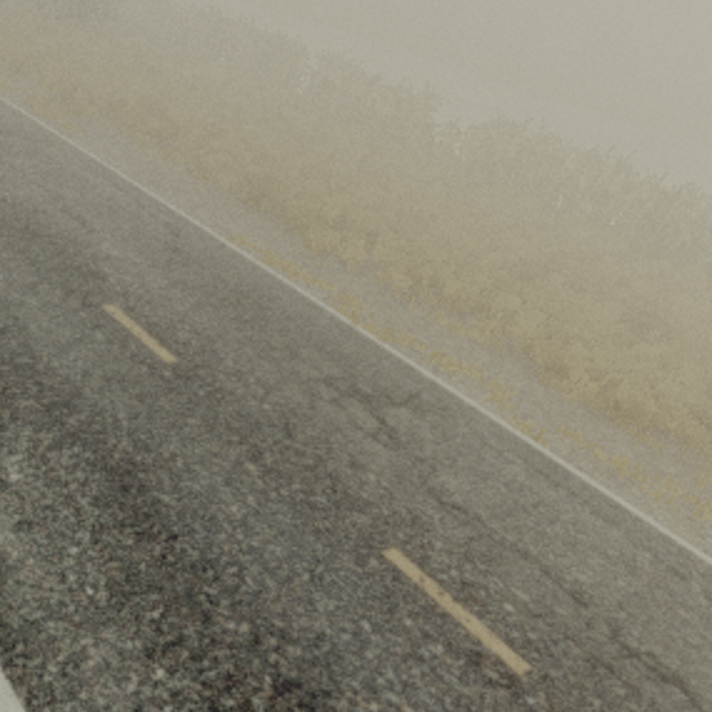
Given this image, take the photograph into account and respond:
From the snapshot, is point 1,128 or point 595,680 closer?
point 595,680

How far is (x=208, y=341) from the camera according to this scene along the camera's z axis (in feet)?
32.6

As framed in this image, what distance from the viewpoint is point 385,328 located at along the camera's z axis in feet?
40.6

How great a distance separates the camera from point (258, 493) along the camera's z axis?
7.43m

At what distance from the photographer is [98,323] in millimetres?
9423

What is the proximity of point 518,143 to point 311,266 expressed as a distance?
38.7ft

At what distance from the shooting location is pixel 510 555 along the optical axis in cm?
788

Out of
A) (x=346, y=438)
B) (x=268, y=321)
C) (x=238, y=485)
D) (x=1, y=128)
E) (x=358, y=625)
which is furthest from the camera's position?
(x=1, y=128)

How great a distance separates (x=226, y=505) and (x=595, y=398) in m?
7.27

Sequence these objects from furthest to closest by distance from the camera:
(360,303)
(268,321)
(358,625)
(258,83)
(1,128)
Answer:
(258,83), (1,128), (360,303), (268,321), (358,625)

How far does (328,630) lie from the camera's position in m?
6.15

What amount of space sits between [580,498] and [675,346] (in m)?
6.52

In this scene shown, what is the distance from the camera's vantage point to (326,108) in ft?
95.0

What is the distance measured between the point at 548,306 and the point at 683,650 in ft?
29.5

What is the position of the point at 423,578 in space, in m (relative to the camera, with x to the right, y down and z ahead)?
(0.54, 1.96, 7.10)

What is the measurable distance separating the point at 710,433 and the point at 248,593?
9.22 meters

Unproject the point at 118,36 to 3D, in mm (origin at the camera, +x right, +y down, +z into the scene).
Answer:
(-9192, -12142, 30284)

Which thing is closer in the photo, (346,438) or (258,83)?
(346,438)

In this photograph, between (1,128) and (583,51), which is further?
(583,51)

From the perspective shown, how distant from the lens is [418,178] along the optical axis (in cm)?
2230

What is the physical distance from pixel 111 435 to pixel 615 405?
303 inches
